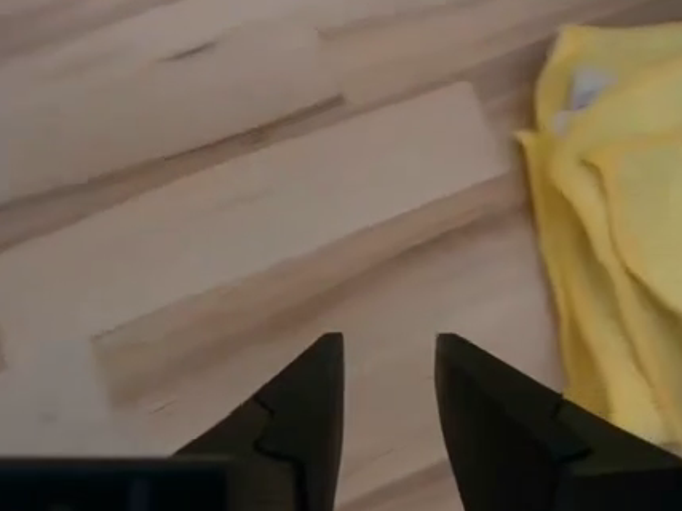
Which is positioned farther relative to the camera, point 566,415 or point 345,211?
point 345,211

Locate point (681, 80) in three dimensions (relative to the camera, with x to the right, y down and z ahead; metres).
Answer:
(0.144, -0.074, 0.217)

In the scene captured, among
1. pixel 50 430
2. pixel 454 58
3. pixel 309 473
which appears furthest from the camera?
pixel 454 58

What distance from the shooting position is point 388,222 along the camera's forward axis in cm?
20.4

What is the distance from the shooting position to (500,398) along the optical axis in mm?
73

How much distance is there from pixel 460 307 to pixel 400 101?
8.6 cm

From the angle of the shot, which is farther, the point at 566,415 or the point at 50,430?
the point at 50,430

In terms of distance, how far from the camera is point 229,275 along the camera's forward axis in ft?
0.651

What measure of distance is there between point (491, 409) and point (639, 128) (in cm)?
18.9

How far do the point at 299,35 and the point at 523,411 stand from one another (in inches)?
7.27

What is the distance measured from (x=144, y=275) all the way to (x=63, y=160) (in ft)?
0.180

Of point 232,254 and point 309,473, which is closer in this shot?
point 309,473

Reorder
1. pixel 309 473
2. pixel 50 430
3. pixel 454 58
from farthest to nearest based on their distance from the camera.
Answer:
1. pixel 454 58
2. pixel 50 430
3. pixel 309 473

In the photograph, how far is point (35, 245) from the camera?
19.6cm

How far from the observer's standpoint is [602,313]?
202 mm

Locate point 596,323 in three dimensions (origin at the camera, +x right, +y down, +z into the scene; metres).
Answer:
(0.100, 0.027, 0.200)

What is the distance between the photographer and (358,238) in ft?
0.665

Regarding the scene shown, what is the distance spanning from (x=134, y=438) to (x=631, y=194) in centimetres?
21.7

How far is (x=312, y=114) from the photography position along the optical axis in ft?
0.683

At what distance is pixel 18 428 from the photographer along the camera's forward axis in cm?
18.8

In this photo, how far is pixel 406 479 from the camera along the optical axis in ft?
0.632

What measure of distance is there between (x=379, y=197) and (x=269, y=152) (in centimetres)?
4.7

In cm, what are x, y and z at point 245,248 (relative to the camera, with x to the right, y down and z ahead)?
(-3.7, -0.3, 20.0)
